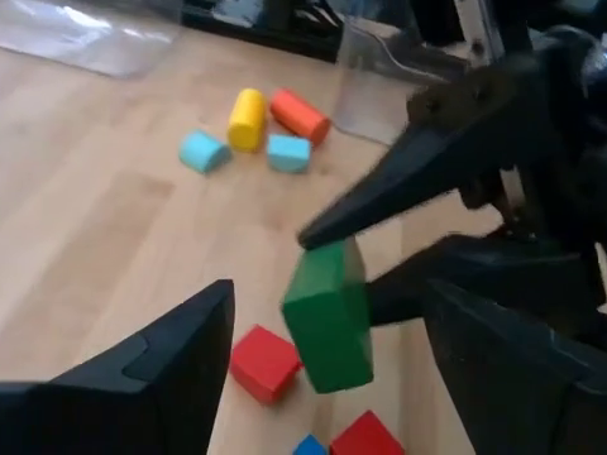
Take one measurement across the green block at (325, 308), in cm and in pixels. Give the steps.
Actual size: about 4.0 cm
Edge pixels: (319, 248), (333, 390)
Size in the image = sqrt((333 - 319)^2 + (390 - 248)^2) = 143 px
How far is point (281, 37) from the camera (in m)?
0.512
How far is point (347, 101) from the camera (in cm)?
46.3
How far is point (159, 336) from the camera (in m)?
0.073
